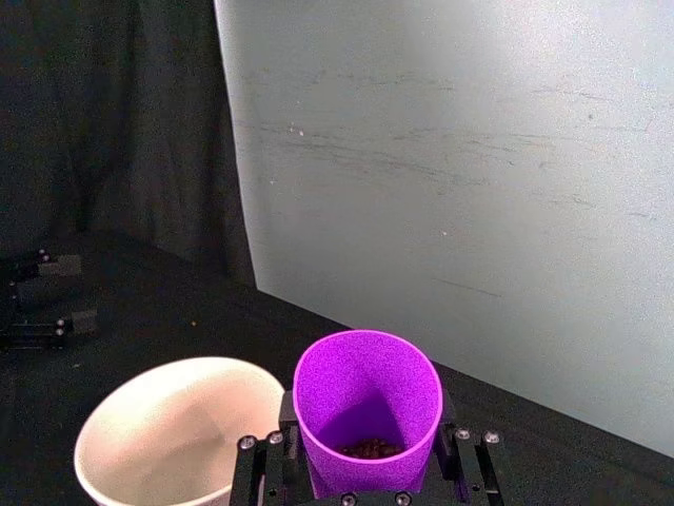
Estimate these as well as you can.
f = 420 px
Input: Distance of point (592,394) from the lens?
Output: 0.671 metres
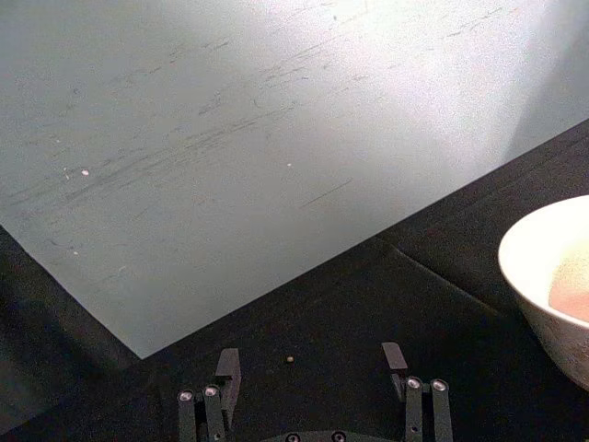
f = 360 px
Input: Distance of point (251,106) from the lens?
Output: 0.646 metres
